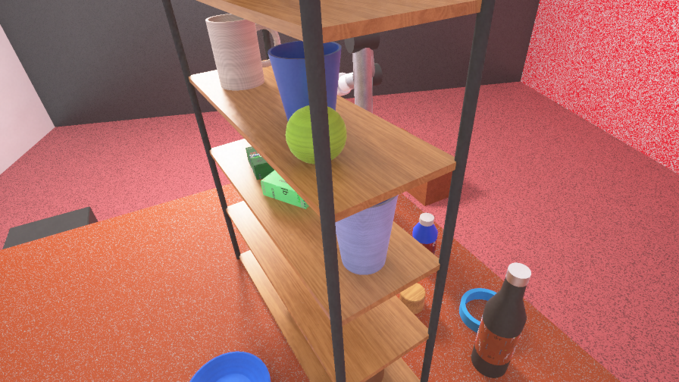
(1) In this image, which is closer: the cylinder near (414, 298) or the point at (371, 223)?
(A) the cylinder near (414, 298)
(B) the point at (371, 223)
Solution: B
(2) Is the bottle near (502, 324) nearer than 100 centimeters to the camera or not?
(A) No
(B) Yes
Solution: B
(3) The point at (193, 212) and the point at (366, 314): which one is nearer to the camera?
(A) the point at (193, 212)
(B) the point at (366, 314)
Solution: B
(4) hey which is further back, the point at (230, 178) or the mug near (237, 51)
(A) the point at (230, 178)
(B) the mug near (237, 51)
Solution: A
